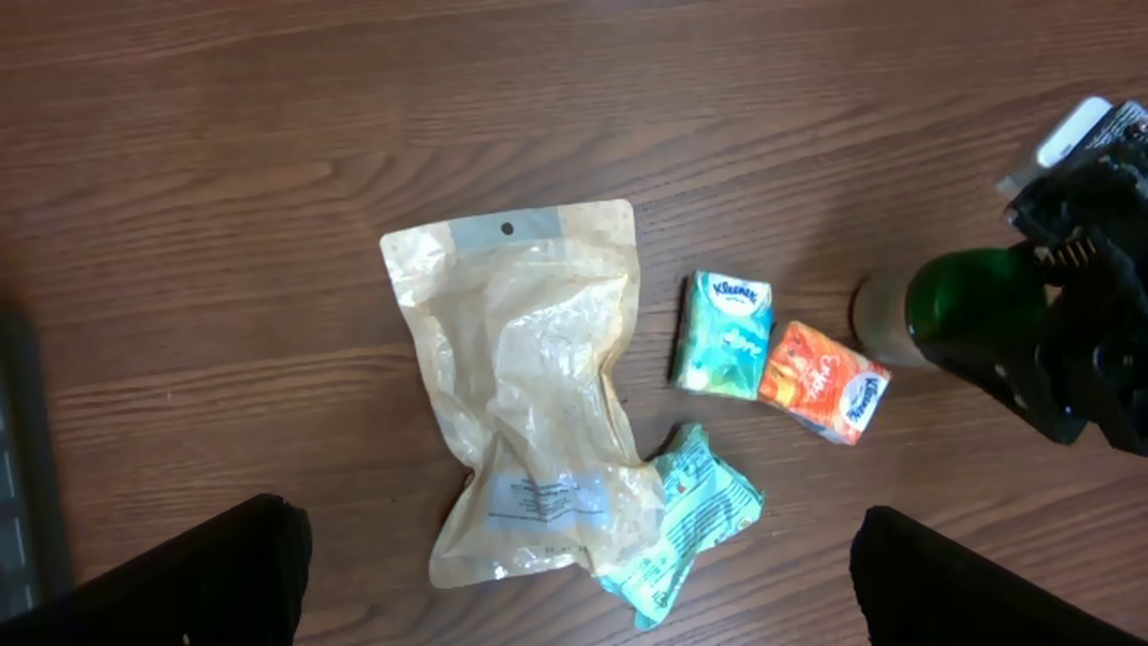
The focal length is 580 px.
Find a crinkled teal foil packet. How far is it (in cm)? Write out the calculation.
Location: (714, 503)
Edge pixels: (609, 590), (727, 465)
Size in pixels = √((727 − 609)² + (590 − 465)²) = 172 px
Real size ≈ 10.9 cm
Distance = focal length × real size / size in pixels = 580 × 10.9 / 172 = 36.8 cm
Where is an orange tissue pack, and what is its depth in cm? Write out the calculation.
Location: (822, 383)
Edge pixels: (769, 355), (873, 413)
Size in pixels = √((873 − 769)² + (413 − 355)²) = 119 px
Real size ≈ 7.4 cm
Distance = focal length × real size / size in pixels = 580 × 7.4 / 119 = 36.1 cm
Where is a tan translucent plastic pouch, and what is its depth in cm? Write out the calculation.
Location: (515, 279)
Edge pixels: (505, 212), (543, 569)
Size in pixels = √((543 − 505)² + (569 − 212)²) = 359 px
Real size ≈ 21.4 cm
Distance = focal length × real size / size in pixels = 580 × 21.4 / 359 = 34.6 cm
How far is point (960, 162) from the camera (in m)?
0.406
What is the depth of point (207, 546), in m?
0.074
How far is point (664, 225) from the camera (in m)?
0.389
